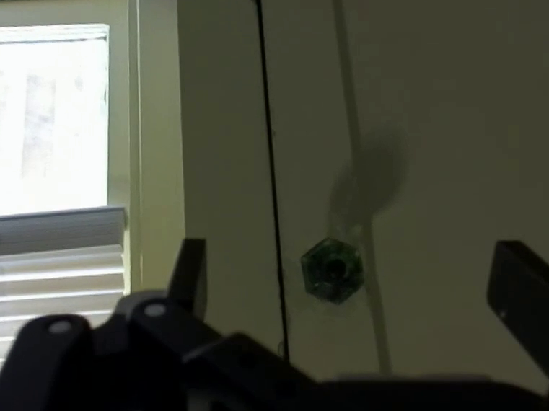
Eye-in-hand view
width of the knob? A rough figure will do.

3 centimetres

What depth does the camera see the knob at?
a: 7 centimetres
b: 23 centimetres
c: 12 centimetres

b: 23 centimetres

